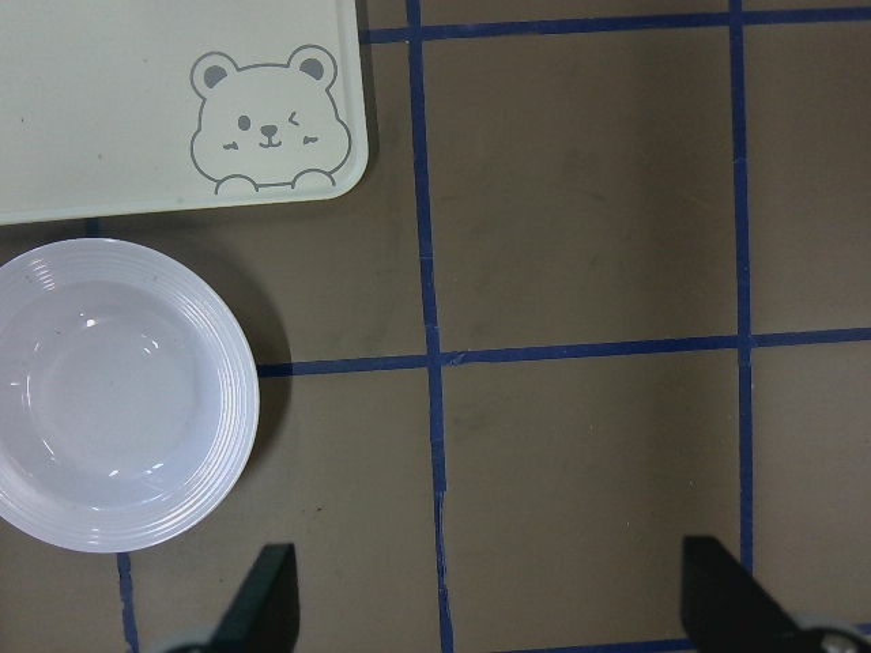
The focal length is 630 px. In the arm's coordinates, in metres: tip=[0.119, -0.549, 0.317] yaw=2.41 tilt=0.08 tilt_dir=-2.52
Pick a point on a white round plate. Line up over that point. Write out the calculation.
White round plate: at (131, 400)
Spot straight below the gripper: (449, 395)
Gap right in the picture ≈ -0.238 m
Gap up in the picture ≈ 0.003 m
Picture right, in the arm's axes = (cos(yaw), sin(yaw)) = (cos(2.41), sin(2.41)) = (-0.744, 0.668)
Picture up, in the arm's axes = (-sin(yaw), cos(yaw)) = (-0.668, -0.744)
Move = gap right · picture right + gap up · picture up = -0.238 · (-0.744, 0.668) + 0.003 · (-0.668, -0.744) = (0.175, -0.161) m
Goal = tip + move = (0.119, -0.549) + (0.175, -0.161) = (0.294, -0.710) m
Distance to move = √(0.175² + (-0.161)²) = 0.238 m
Already lined up (within 0.02 m)? 0.238 ≥ 0.02, so no
